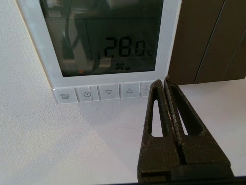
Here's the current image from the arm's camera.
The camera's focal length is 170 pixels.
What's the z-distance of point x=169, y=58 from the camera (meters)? 0.11 m
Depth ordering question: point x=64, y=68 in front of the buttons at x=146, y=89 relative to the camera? Yes
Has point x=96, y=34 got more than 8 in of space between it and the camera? No
